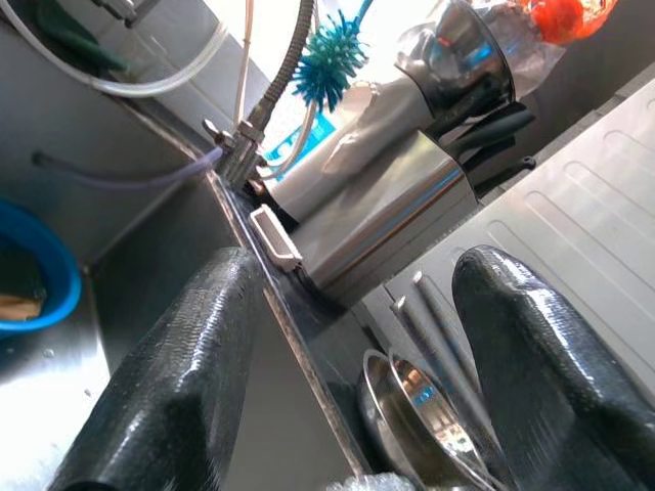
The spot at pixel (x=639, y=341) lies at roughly 0.573 m from the camera.
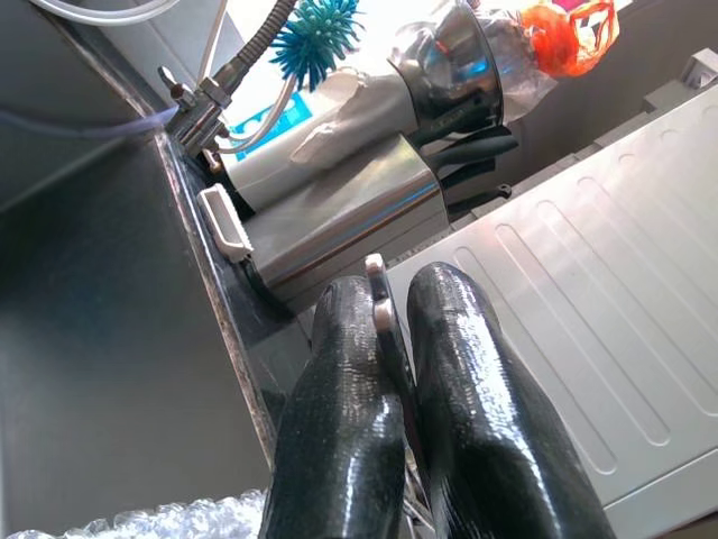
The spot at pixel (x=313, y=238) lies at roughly 0.473 m from the camera.
